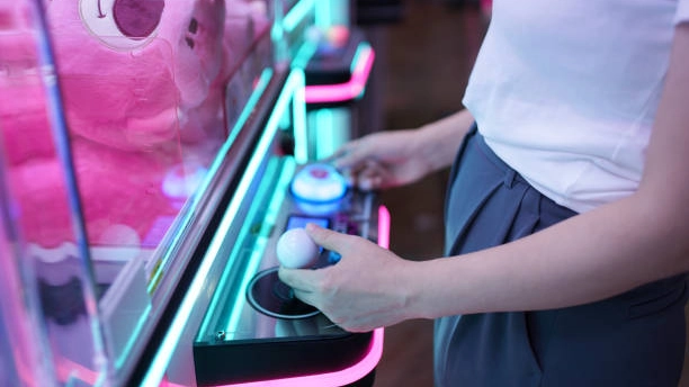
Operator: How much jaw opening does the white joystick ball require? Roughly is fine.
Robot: Best guess: 4 centimetres.
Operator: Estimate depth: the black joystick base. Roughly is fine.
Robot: It's roughly 108 centimetres from the lens.
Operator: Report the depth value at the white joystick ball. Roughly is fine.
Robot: I'd say 106 centimetres.
